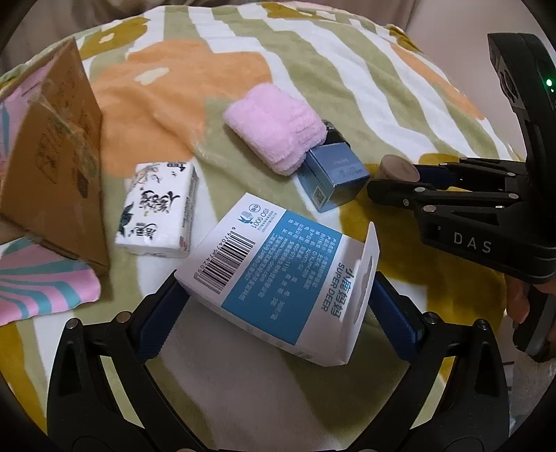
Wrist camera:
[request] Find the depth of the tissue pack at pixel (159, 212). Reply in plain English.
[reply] Approximately 0.116 metres.
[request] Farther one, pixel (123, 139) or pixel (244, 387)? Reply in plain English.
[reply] Farther: pixel (123, 139)
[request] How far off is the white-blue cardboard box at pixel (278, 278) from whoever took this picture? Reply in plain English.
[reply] 0.093 metres, roughly.
